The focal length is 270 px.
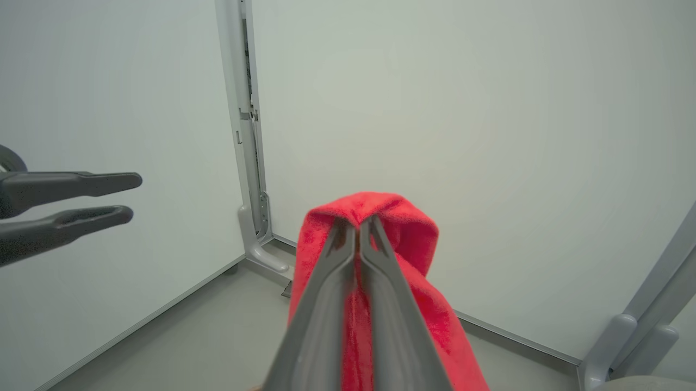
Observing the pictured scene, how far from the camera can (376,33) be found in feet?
1.738

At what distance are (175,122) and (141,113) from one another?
2.70 inches

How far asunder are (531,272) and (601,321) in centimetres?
17.1

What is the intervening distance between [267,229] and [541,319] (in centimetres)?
85.5

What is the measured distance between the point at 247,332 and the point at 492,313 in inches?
25.26

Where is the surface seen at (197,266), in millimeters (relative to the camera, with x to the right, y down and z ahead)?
(-417, 143, 719)

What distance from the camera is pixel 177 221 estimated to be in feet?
2.084

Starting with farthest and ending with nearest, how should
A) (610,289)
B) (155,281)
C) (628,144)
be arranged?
(155,281), (610,289), (628,144)

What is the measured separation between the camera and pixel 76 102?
415mm

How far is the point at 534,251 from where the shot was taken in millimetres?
552

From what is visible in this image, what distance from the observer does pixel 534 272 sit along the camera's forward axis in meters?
0.566

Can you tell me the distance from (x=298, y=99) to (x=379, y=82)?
0.785 ft

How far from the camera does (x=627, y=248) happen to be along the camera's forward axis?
467mm

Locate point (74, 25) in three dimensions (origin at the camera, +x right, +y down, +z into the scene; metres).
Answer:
(-0.431, -0.297, 0.382)

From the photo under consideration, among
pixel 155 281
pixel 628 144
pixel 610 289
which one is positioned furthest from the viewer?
pixel 155 281

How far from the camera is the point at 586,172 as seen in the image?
18.14 inches

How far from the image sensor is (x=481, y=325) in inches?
26.76

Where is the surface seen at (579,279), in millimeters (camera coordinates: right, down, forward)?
(473, 134, 526)

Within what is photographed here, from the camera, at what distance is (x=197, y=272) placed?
28.58 inches

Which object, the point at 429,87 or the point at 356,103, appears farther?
the point at 356,103

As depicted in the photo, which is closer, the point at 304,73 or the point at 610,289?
the point at 610,289

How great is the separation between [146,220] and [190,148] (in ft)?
0.615

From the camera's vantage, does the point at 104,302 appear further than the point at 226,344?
No
